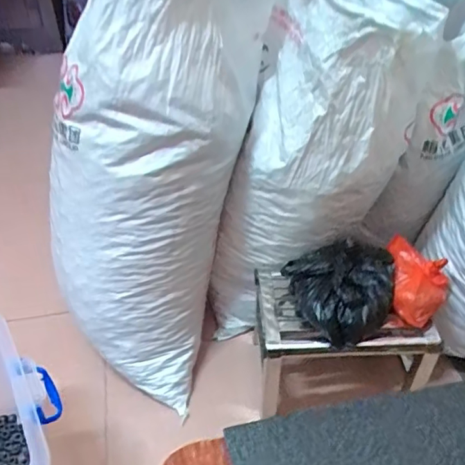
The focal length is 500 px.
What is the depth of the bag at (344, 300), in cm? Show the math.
Edge pixels: (294, 308), (394, 269)
Actual size ≈ 17.9 cm
Size in the image = √((394 − 294)² + (308 − 269)²) = 107 px
Distance = focal length × actual size ÷ size in the image = 500 × 17.9 ÷ 107 = 83.6 cm
